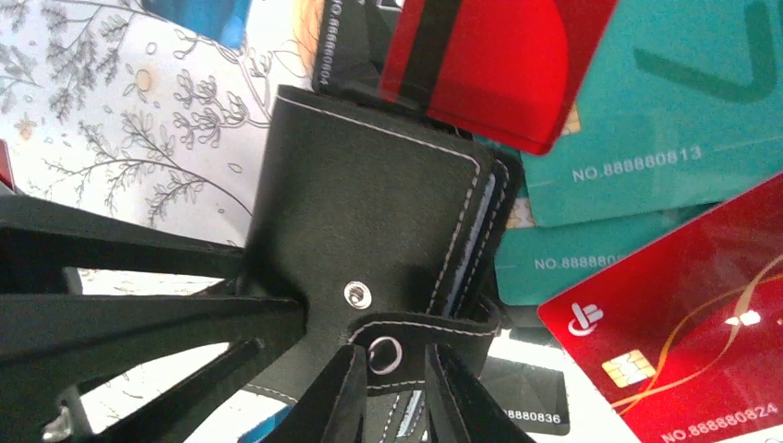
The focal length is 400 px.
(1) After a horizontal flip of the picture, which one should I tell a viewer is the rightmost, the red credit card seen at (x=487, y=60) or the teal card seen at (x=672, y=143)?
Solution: The red credit card.
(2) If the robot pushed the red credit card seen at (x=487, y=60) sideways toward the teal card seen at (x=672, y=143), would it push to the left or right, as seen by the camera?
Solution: Right.
